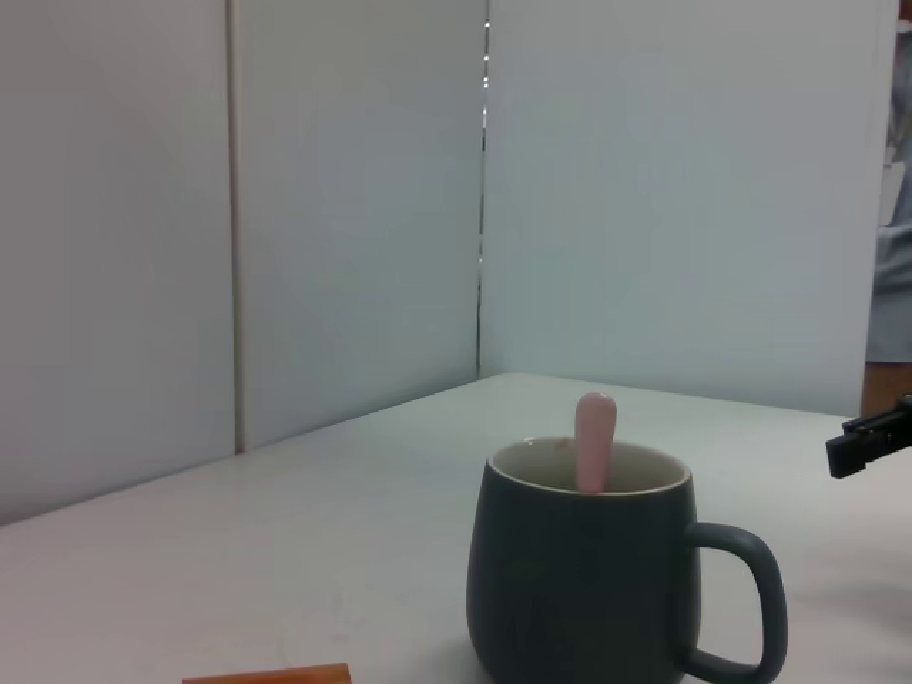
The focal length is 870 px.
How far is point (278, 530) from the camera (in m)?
0.511
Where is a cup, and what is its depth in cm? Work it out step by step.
Location: (583, 577)
Opposite edges: (470, 561), (774, 561)
Apparent size = 774 − 470 = 304 px
Real size ≈ 11.0 cm
Depth = focal length × real size ÷ apparent size = 870 × 11.0 ÷ 304 = 31.5 cm
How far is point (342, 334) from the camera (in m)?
0.760
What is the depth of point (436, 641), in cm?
38.3
